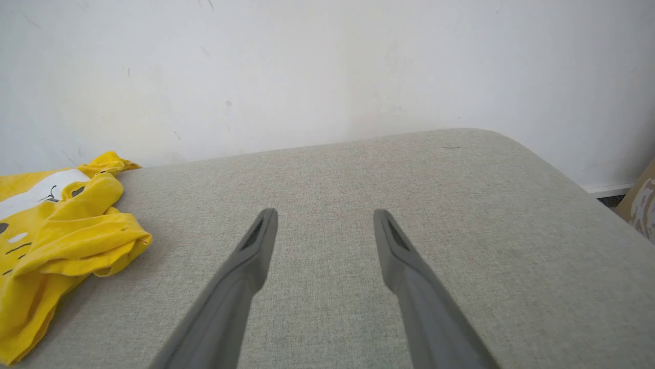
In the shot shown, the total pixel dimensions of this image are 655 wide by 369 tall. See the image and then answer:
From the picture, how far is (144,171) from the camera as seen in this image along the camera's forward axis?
0.356 m

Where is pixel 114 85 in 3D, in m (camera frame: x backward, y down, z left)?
(-0.423, -0.169, 0.362)

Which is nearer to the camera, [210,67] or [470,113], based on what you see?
[210,67]

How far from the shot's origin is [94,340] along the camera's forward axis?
0.158 meters

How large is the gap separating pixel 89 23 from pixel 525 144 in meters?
0.801

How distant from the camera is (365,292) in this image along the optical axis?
166mm

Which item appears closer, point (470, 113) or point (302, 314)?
point (302, 314)

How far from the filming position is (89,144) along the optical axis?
0.489m

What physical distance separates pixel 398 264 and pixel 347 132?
0.426 metres

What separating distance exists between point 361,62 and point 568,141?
0.470 meters

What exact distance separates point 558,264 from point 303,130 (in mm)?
404

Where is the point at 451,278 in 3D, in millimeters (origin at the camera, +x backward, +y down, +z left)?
(-170, 65, -86)

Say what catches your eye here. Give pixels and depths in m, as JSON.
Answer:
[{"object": "garment", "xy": [56, 241], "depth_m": 0.174}]

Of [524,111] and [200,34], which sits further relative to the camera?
[524,111]

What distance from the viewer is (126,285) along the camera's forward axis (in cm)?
18.9

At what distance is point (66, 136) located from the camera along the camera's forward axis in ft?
1.563

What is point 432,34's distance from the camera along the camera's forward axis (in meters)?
0.386

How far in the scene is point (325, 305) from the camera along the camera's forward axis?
0.533 feet
